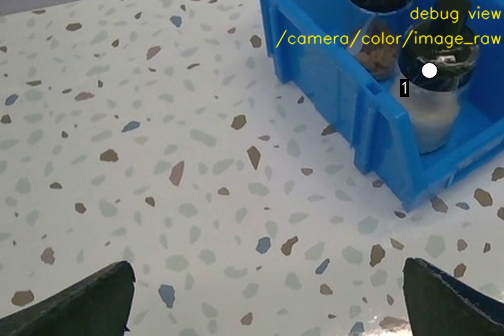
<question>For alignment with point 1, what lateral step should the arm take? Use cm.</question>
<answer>11 centimeters right.</answer>
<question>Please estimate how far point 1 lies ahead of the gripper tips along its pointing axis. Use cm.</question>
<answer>21 centimeters.</answer>
